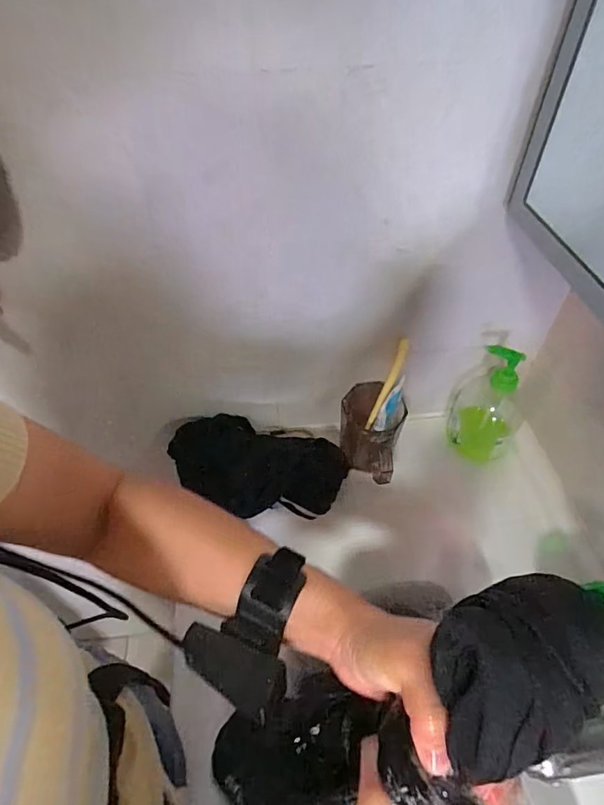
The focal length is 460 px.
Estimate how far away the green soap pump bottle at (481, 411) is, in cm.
60.3
